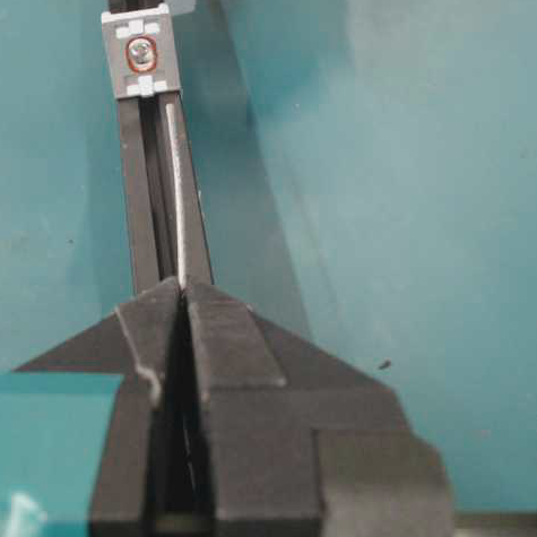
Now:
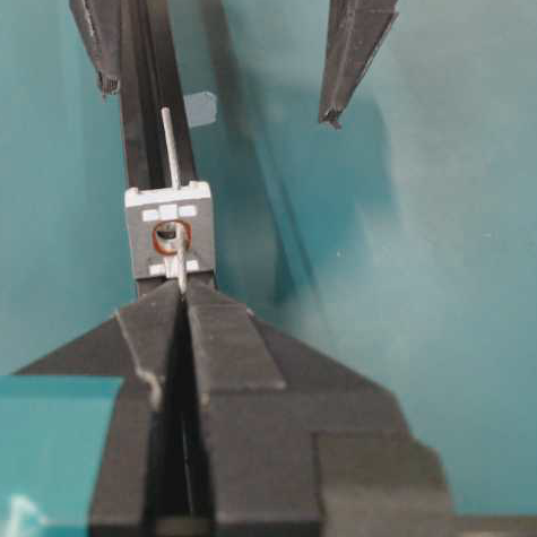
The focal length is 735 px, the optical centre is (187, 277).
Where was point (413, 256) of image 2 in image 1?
[362, 104]
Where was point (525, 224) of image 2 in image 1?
[461, 77]
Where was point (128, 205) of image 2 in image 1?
[104, 21]
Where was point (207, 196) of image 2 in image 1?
[166, 12]
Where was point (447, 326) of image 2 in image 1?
[388, 154]
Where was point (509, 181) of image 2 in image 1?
[449, 45]
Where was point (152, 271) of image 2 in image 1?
[129, 91]
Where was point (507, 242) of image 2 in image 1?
[444, 91]
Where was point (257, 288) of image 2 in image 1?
[227, 133]
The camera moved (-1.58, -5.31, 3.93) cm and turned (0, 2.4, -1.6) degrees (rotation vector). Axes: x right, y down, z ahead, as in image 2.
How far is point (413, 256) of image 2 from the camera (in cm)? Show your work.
Same point in image 1: (362, 104)
Lens distortion: small
Without the rotation = (362, 104) rotated by (0, -2.4, 1.6) degrees = (334, 110)
Disparity in y = 110 − 256 = -146 px
Pixels from centre = 110 − 277 = -167 px
Depth = (focal length × move down − pixels from centre × move ahead) ÷ disparity = (735 × (-5.31) − (-167) × 3.93) ÷ (-146) = (-3902.85 − (-656.31)) ÷ (-146) = -3246.54 ÷ (-146) = 22.2 cm
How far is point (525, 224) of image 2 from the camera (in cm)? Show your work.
Same point in image 1: (461, 77)
Lens distortion: small
Without the rotation = (461, 77) rotated by (0, -2.4, 1.6) degrees = (432, 87)
Disparity in y = 87 − 224 = -137 px
Pixels from centre = 87 − 277 = -190 px
Depth = (focal length × move down − pixels from centre × move ahead) ÷ disparity = (735 × (-5.31) − (-190) × 3.93) ÷ (-137) = (-3902.85 − (-746.7)) ÷ (-137) = -3156.15 ÷ (-137) = 23.0 cm
